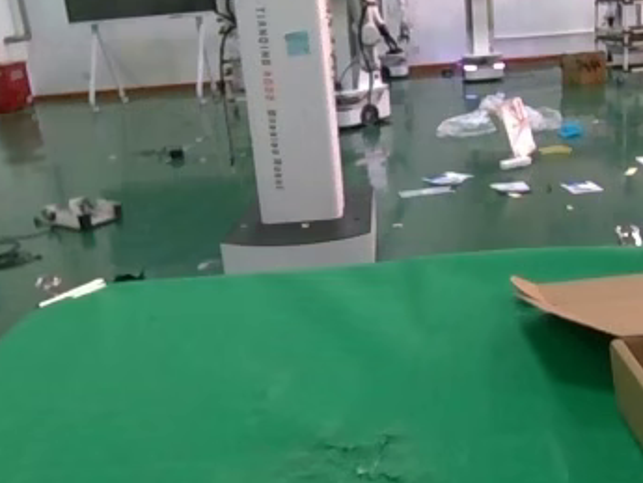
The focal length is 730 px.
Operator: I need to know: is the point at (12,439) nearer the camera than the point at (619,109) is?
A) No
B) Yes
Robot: B)
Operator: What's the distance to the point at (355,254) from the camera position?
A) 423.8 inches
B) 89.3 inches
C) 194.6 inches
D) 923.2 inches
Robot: B)
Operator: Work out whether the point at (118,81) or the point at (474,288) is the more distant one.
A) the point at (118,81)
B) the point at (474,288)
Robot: A)
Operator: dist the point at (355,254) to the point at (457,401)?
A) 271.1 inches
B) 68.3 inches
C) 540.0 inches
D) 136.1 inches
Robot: B)
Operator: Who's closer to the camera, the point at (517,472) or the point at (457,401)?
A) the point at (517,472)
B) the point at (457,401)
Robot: A)
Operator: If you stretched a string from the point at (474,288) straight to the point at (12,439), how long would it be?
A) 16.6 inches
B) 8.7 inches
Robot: A)
